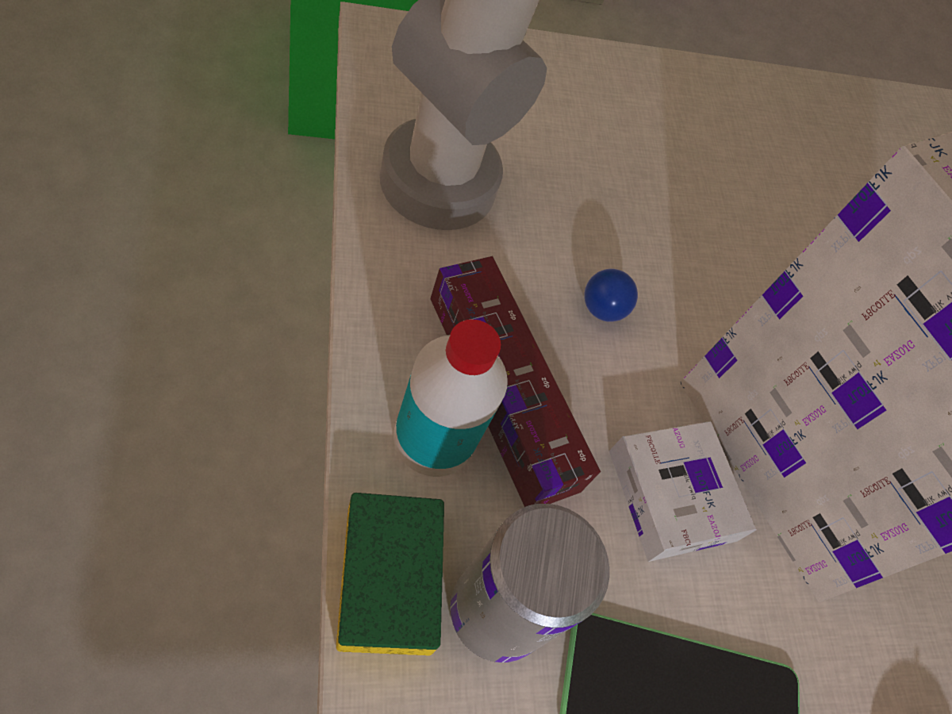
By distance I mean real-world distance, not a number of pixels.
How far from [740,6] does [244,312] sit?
1.683m

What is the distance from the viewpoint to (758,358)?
0.559m

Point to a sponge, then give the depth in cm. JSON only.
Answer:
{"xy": [392, 575], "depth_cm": 49.6}

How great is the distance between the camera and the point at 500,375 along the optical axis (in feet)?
1.601

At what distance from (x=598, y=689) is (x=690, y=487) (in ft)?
0.500

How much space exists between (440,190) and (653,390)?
234mm

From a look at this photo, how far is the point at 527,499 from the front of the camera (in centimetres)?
55.8

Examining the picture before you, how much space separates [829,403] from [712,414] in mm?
118

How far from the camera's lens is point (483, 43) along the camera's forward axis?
0.534 metres

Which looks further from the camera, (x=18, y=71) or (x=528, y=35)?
(x=18, y=71)

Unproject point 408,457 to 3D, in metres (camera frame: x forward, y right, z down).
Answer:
(0.552, -0.046, 0.069)

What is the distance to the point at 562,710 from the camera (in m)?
0.500

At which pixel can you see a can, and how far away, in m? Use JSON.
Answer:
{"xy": [530, 583], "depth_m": 0.416}

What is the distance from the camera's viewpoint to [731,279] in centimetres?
71.5

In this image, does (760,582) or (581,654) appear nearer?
(581,654)

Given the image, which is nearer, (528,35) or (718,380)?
(718,380)

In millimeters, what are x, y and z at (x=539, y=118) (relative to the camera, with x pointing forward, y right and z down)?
(762, 61, -226)

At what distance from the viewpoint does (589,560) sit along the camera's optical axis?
429mm

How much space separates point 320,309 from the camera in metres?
1.497
